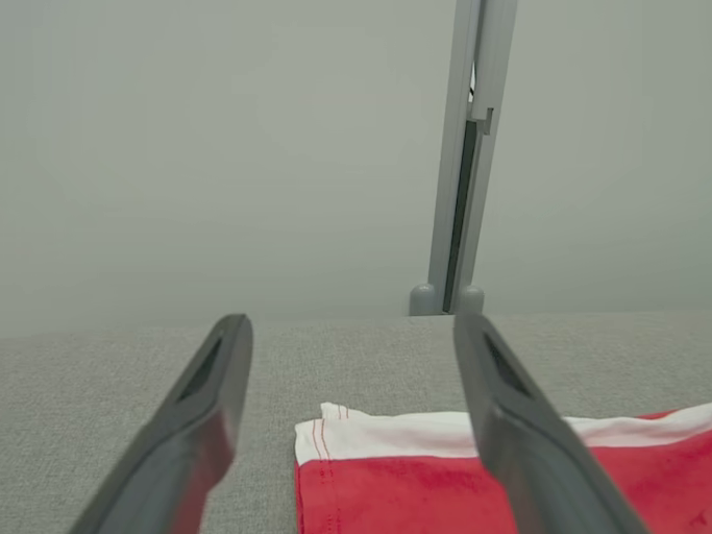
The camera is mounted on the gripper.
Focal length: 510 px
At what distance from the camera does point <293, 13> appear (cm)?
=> 62.8 cm
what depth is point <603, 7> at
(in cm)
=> 64.2 cm
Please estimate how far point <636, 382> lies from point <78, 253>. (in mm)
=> 713 mm
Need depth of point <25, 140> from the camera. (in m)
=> 0.658 m
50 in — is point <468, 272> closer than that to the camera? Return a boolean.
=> true
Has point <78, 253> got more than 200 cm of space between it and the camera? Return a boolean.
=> false
